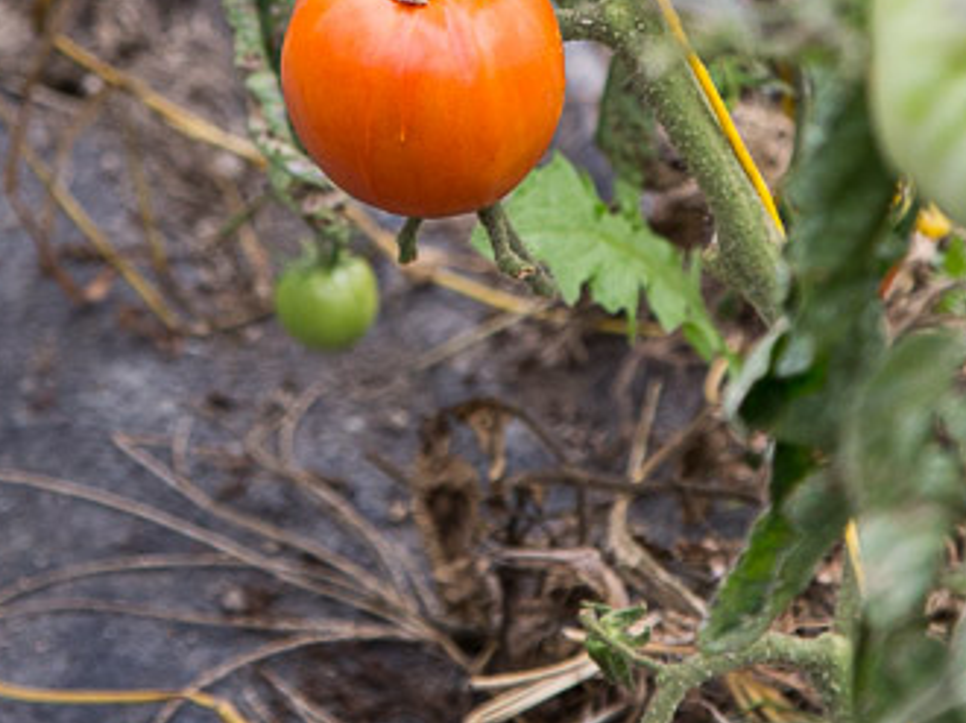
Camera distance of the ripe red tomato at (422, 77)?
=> 773 mm
